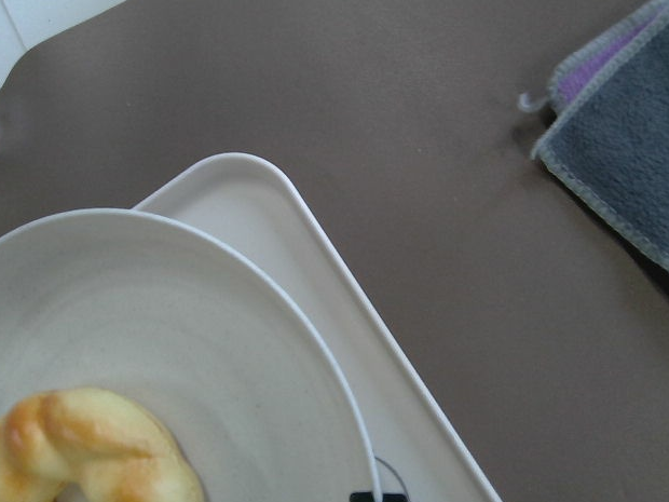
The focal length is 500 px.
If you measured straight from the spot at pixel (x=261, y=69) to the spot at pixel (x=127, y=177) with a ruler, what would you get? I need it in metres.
0.086

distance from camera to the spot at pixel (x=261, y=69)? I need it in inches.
9.6

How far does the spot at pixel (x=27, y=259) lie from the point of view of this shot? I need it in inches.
7.3

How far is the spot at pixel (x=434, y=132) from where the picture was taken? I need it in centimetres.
22.8

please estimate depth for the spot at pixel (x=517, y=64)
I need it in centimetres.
22.4

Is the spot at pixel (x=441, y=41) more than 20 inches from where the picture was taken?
no

